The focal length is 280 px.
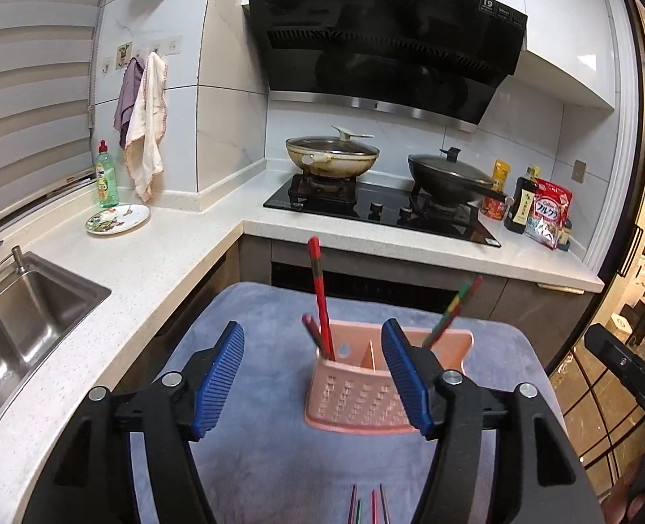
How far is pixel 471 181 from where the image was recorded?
716mm

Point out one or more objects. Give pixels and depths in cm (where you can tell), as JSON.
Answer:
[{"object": "pink utensil holder", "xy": [355, 391], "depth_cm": 26.4}, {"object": "loose chopsticks", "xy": [375, 517]}]

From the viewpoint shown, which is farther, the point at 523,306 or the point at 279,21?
the point at 523,306

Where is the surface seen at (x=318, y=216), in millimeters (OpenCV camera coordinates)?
(-12, -127, 773)

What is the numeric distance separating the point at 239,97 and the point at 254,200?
0.377 meters

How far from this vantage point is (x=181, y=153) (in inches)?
25.09

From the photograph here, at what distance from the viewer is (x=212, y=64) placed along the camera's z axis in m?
0.566

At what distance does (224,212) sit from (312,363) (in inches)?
20.03

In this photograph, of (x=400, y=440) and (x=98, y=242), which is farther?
(x=98, y=242)

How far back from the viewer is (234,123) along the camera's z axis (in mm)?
801

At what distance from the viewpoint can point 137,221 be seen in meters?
0.610

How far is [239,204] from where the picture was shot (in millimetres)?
796

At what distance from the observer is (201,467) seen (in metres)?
0.236

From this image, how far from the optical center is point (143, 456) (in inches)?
8.73

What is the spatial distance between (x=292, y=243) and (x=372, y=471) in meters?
0.577

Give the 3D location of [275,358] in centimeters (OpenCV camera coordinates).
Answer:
(-7.2, 15.2, 40.8)

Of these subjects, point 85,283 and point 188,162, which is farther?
point 188,162

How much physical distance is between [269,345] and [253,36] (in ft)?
3.286
